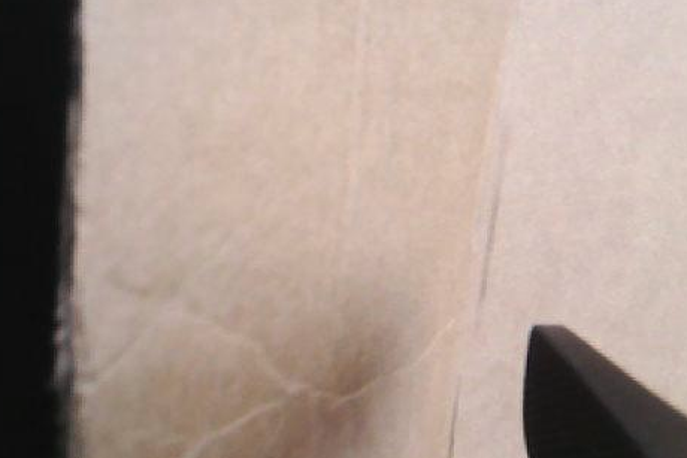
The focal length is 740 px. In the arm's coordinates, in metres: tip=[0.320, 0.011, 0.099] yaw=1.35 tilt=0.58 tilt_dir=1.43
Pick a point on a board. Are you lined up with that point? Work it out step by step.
Board: pixel (636, 97)
Where the gripper would land: (283, 340)
Offset right in the image ≈ 0.101 m
Offset up in the image ≈ 0.031 m
Image right, in the arm's axes = (cos(yaw), sin(yaw)) = (cos(1.35), sin(1.35)) = (0.219, 0.976)
Image up, in the arm's axes = (-sin(yaw), cos(yaw)) = (-0.976, 0.219)
Move = offset right × image right + offset up × image up = 0.101 × (0.219, 0.976) + 0.031 × (-0.976, 0.219) = (-0.008, 0.105) m
New position = tip + move = (0.320, 0.011) + (-0.008, 0.105) = (0.312, 0.116) m
Distance to move = √((-0.008)² + 0.105²) = 0.105 m
Lined up (within 0.02 m)? 0.105 ≥ 0.02, so no
